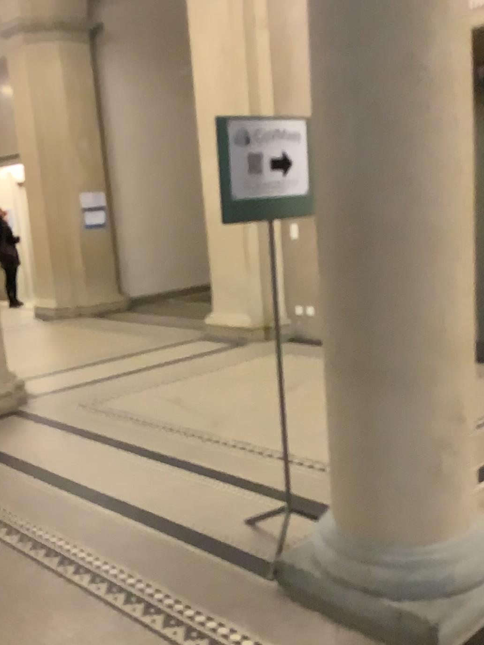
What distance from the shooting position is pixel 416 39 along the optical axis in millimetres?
2307

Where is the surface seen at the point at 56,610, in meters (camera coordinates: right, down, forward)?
(-0.71, 1.10, 2.80)

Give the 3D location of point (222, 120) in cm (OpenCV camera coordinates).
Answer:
(-8, -77, 286)

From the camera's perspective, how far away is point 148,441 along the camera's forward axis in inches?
187

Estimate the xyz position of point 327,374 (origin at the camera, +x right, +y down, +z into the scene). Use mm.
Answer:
(303, 185, 2633)

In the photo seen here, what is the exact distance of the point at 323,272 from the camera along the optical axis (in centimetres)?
258

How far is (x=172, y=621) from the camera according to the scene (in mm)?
2679

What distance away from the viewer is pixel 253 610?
2712mm

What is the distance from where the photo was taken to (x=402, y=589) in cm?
251

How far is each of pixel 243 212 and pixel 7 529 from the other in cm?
196

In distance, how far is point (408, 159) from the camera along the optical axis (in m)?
2.36

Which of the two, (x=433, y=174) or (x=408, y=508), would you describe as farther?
(x=408, y=508)

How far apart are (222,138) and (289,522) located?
173cm

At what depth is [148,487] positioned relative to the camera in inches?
158

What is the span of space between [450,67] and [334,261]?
70 centimetres

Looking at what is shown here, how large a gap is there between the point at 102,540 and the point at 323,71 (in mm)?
2266

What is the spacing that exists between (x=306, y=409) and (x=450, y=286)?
8.41 ft

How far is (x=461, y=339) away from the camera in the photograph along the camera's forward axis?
2512 millimetres

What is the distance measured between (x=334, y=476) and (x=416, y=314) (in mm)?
674
